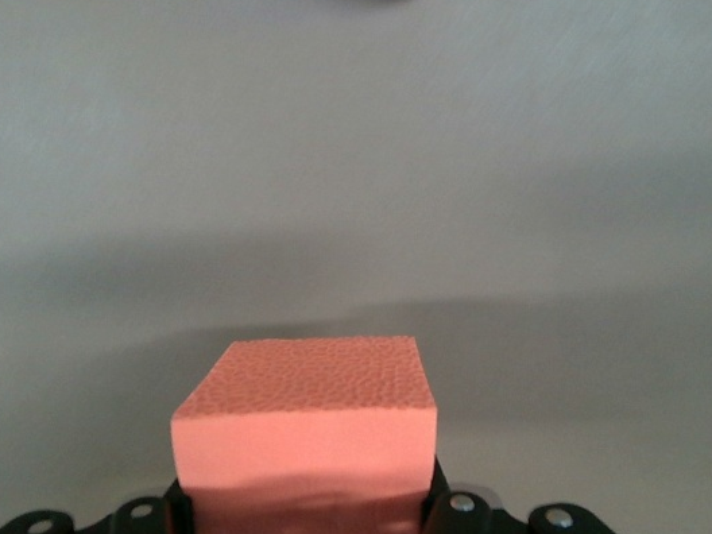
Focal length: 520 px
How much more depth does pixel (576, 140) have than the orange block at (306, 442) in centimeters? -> 10.7 cm.
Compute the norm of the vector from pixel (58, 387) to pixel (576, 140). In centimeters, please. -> 26.7 cm.
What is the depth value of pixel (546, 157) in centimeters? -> 22.7 cm.
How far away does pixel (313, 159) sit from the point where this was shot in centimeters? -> 22.8 cm.
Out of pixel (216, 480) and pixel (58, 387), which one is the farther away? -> Pixel (58, 387).
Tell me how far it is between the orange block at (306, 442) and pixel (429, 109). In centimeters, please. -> 15.6 cm.
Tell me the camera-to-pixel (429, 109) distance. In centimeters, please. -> 22.3 cm.
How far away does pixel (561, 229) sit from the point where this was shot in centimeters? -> 23.4 cm.
